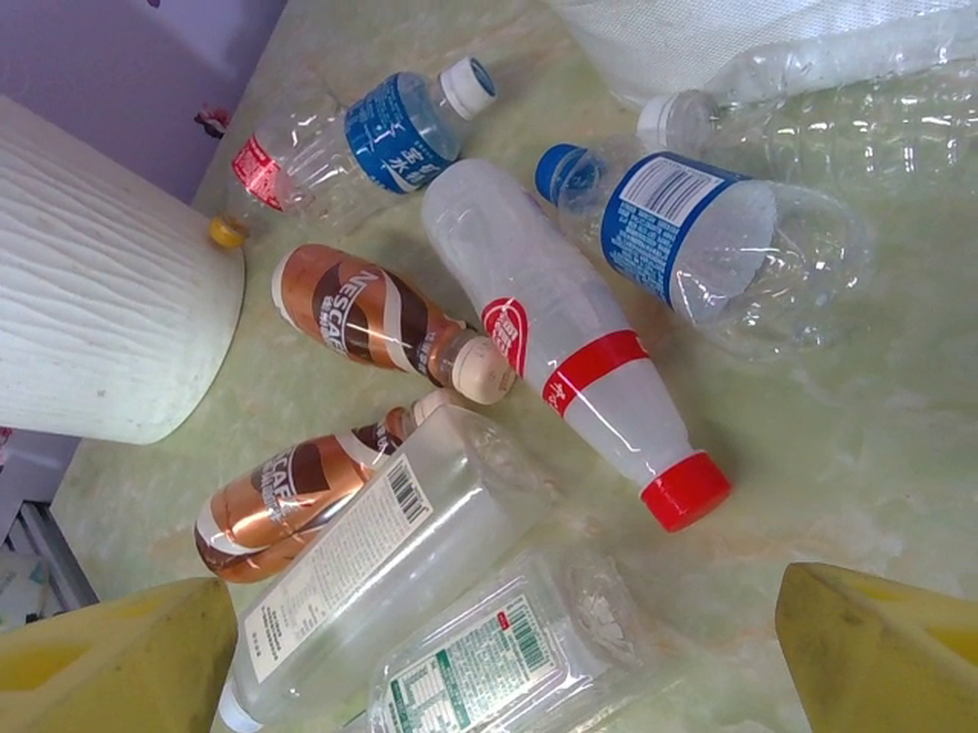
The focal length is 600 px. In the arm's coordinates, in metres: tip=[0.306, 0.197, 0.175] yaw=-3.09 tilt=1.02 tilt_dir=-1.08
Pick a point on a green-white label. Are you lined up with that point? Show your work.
Green-white label: pixel (505, 658)
Where the gripper would land, going straight down: (764, 623)
Offset right in the picture: about -0.072 m
Offset up in the picture: about -0.009 m
Picture right, in the arm's axes = (cos(yaw), sin(yaw)) = (cos(-3.09), sin(-3.09)) = (-0.999, -0.052)
Picture up, in the arm's axes = (-sin(yaw), cos(yaw)) = (0.052, -0.999)
Move = offset right * picture right + offset up * picture up = -0.072 * (-0.999, -0.052) + (-0.009) * (0.052, -0.999) = (0.071, 0.013) m
Target = tip + move = (0.306, 0.197) + (0.071, 0.013) = (0.377, 0.210) m
Distance to move = sqrt(0.071^2 + 0.013^2) = 0.072 m
Lined up (within 0.02 m)? 0.072 >= 0.02, so no
